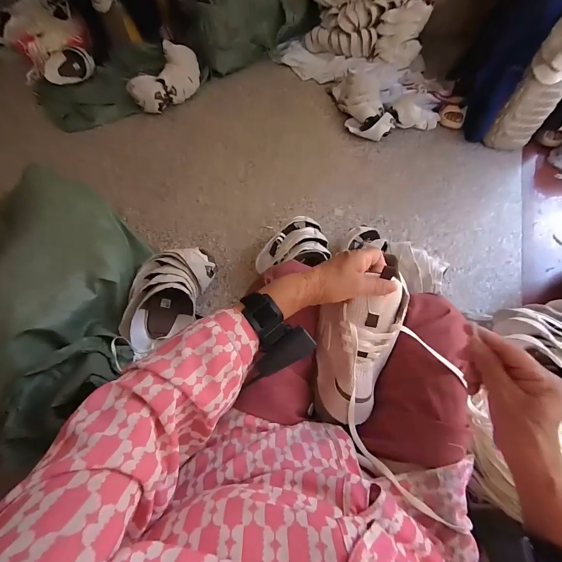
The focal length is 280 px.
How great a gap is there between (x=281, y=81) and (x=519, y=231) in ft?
4.166

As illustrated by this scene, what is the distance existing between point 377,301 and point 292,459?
0.693 feet

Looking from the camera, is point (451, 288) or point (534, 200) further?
point (534, 200)

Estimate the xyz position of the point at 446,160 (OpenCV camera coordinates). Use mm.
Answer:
(696, -504, 1190)

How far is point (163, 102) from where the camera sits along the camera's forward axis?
4.169 ft

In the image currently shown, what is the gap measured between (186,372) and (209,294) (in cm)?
66.4

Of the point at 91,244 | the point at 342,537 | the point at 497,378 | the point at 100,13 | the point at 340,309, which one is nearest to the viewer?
the point at 342,537

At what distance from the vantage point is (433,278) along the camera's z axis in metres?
0.756

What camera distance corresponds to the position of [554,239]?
0.994 meters

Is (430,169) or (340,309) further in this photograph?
(430,169)

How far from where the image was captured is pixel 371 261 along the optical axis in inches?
14.20

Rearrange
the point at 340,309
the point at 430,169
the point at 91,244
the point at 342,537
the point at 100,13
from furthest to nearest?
1. the point at 100,13
2. the point at 430,169
3. the point at 91,244
4. the point at 340,309
5. the point at 342,537

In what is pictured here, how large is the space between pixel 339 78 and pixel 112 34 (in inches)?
43.38

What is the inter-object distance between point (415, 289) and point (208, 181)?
0.834 m

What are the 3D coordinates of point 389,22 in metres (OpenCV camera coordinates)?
(0.513, -1.225, 1.342)

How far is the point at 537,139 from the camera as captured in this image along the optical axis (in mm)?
1175

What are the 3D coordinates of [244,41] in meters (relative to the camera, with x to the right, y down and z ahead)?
(-0.180, -1.184, 1.404)

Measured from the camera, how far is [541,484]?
0.252m

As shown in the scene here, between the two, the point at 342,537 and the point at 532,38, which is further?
the point at 532,38

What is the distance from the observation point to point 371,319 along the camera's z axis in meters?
0.373

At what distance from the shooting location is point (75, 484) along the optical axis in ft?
0.579

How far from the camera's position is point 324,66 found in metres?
1.489

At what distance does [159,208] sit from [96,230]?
273mm
